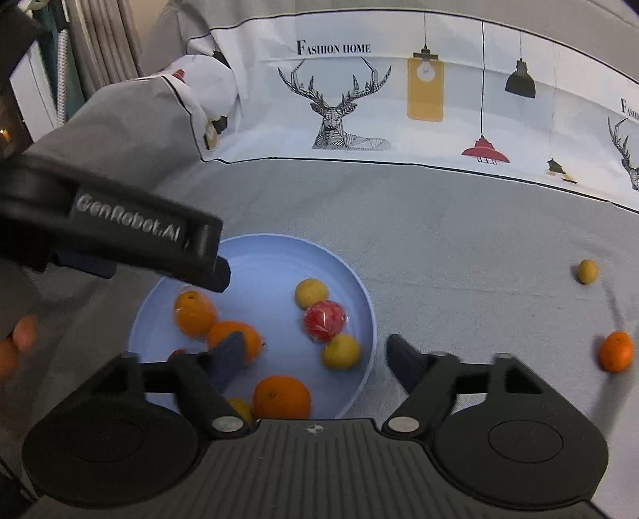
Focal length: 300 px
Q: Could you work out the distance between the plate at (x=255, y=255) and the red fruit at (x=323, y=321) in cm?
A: approximately 10.1 cm
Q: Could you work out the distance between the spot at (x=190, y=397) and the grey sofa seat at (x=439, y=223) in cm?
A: approximately 29.6 cm
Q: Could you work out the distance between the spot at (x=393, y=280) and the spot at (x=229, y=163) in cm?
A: approximately 32.5 cm
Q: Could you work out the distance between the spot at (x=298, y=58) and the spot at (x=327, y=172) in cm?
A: approximately 23.9 cm
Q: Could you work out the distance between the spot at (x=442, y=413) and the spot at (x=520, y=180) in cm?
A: approximately 41.5 cm
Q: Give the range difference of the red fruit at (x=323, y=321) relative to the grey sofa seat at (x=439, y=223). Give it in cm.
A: approximately -8.8 cm
